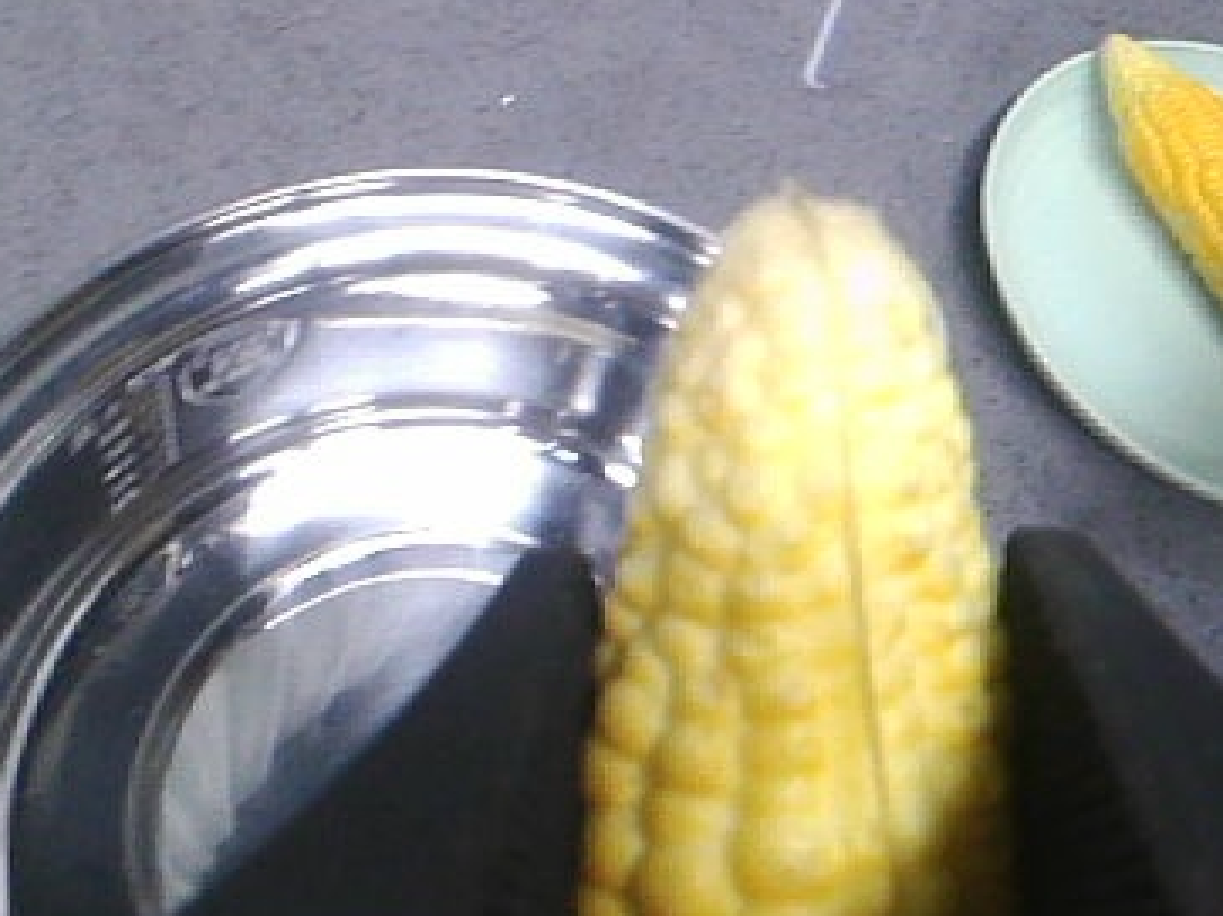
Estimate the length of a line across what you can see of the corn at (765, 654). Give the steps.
Physical size ≈ 2.4 cm
Opposite edges: (599, 654), (998, 654)
Size in pixels = 998 − 599 = 399 px
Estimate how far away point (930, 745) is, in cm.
9.1
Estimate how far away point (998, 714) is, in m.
0.100
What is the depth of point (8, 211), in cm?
50.6
